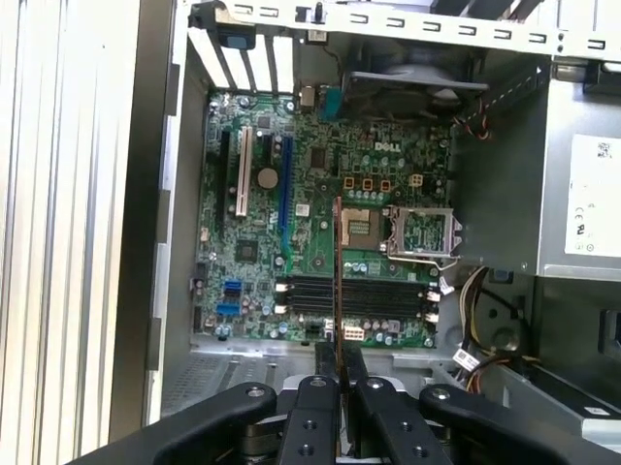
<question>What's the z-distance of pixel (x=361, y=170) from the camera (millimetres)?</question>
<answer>386</answer>
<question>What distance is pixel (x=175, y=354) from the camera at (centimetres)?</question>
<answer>33.2</answer>
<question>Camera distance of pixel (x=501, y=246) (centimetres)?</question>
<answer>29.4</answer>
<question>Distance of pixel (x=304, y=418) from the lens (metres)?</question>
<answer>0.094</answer>
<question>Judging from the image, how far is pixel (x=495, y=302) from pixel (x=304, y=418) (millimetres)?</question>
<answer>368</answer>
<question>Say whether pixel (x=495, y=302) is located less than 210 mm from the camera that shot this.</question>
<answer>no</answer>
